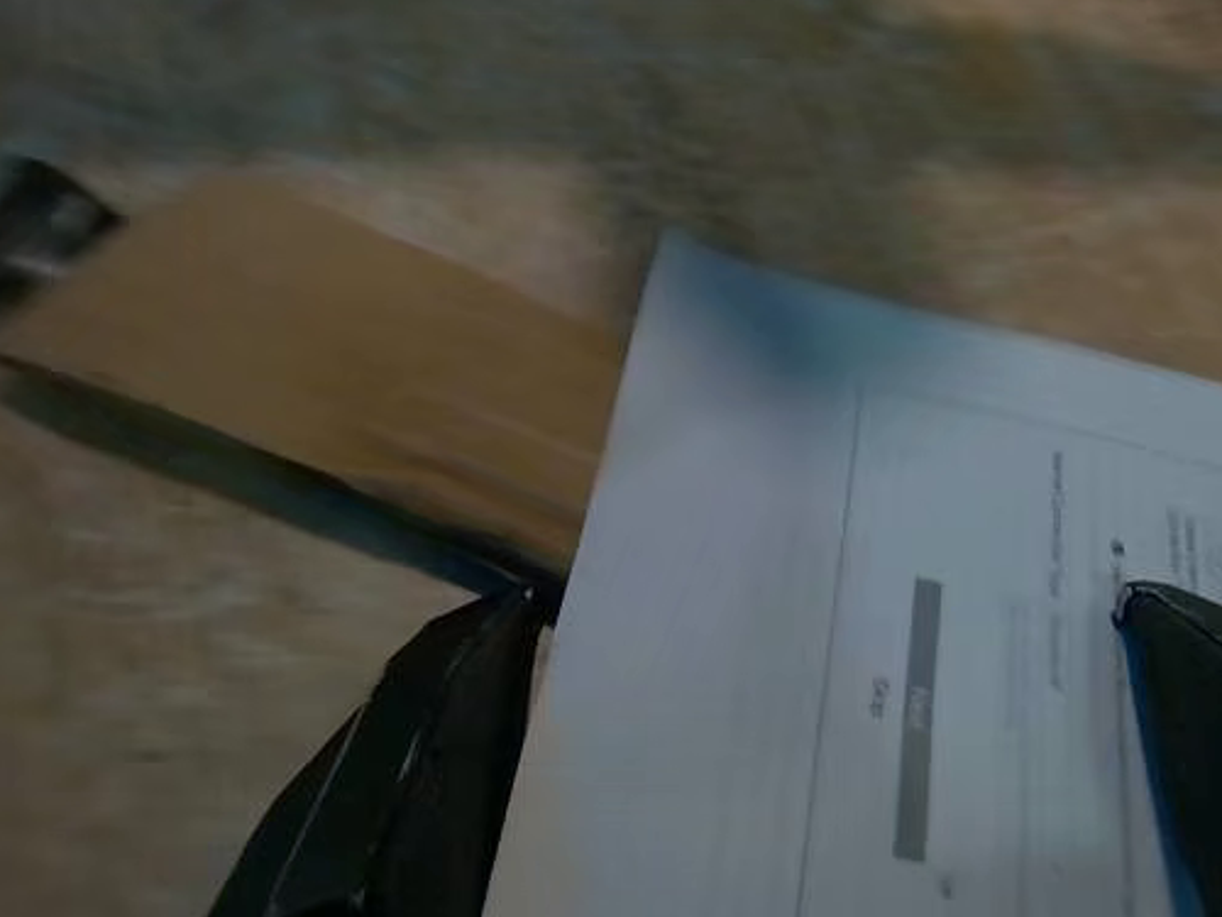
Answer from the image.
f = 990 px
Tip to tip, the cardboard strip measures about 66 mm.
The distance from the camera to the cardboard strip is 114 mm.
